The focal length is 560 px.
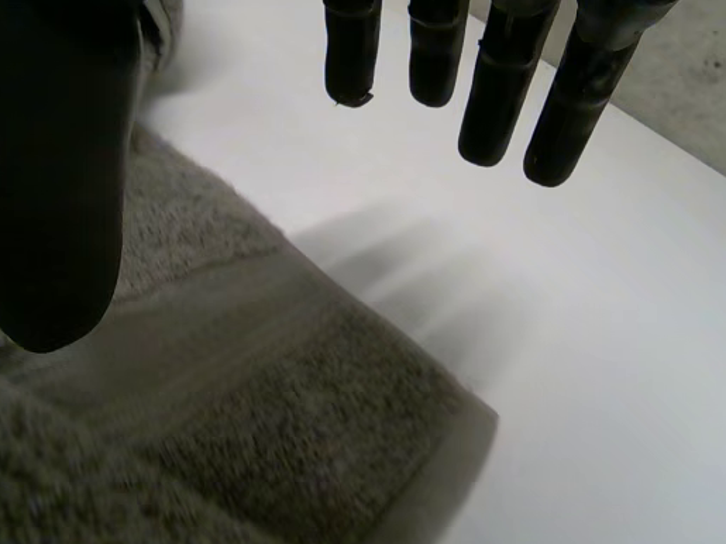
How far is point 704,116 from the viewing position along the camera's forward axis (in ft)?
1.84

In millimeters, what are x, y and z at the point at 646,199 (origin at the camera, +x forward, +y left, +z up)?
(446, -222, 57)

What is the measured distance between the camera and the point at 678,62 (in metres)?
0.56

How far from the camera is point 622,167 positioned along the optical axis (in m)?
0.48

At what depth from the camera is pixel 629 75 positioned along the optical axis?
0.59 meters

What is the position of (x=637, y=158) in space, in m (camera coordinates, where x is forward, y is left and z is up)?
(0.509, -0.246, 0.102)

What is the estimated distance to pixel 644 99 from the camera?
0.59 m

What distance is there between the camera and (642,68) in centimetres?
58.0

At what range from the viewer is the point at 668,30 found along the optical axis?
55.5 cm

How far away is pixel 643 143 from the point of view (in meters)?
0.55

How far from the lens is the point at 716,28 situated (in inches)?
21.01
